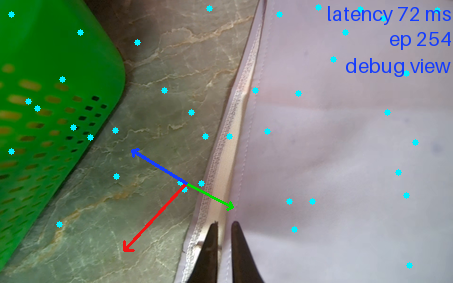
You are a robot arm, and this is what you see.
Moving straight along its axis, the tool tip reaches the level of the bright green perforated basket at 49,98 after 16 mm.
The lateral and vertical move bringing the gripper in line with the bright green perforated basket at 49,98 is 86 mm to the left and 70 mm up.
